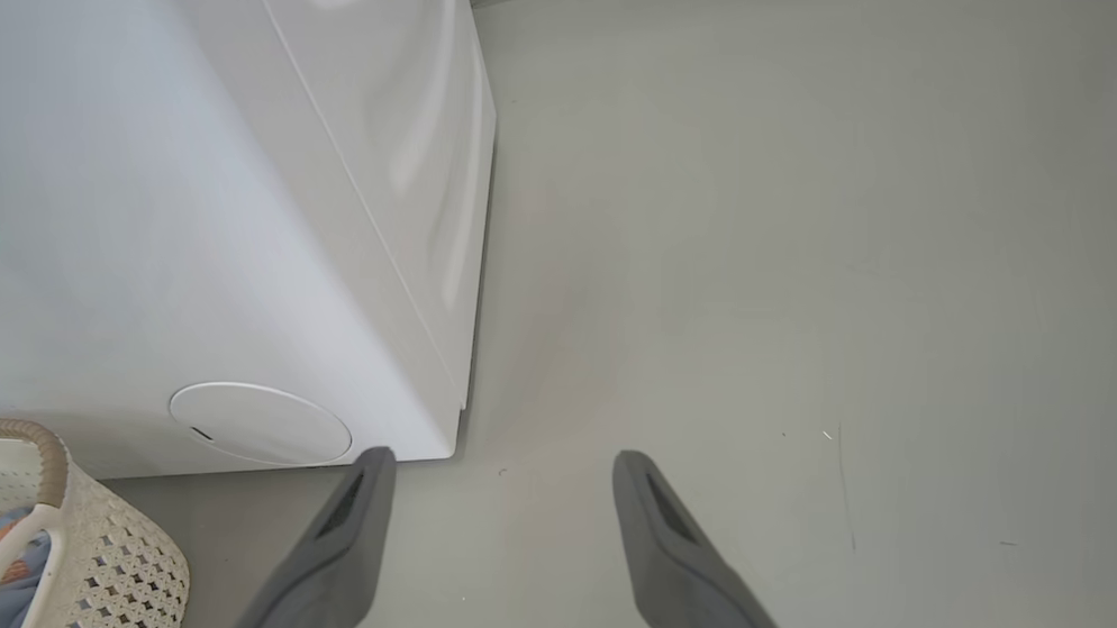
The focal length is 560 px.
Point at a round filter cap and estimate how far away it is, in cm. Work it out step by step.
Location: (262, 424)
Endpoints: (171, 400), (349, 447)
Apparent size = √((349 − 171)² + (447 − 400)²) = 184 px
True size ≈ 10.6 cm
Distance from the camera = focal length × true size ÷ apparent size = 560 × 10.6 ÷ 184 = 32.3 cm
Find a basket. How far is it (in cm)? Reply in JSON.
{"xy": [105, 601], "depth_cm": 30.4}
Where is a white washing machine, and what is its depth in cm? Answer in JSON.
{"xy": [105, 252], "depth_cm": 22.2}
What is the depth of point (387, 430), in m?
0.33
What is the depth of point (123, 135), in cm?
17.7
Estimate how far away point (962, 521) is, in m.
0.29
